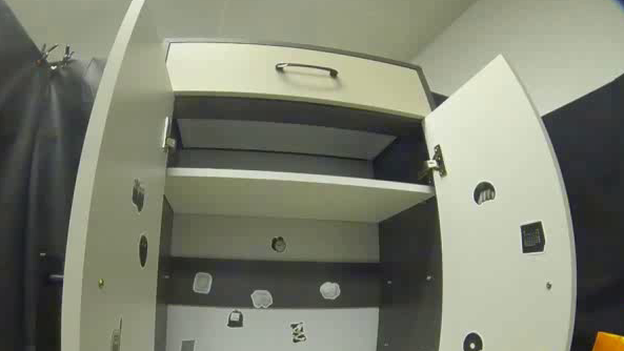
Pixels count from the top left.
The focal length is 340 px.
| distance camera to the drawer at (301, 77) | 622 mm |
| front-most of the shoe cabinet at (278, 206), the spot at pixel (366, 223) | the shoe cabinet at (278, 206) |
| the shoe cabinet at (278, 206) / the drawer at (301, 77) distance | 296 mm |
| range the spot at pixel (462, 169) to the spot at pixel (258, 128) | 413 mm |
| the spot at pixel (340, 334) distance to camera | 698 mm |
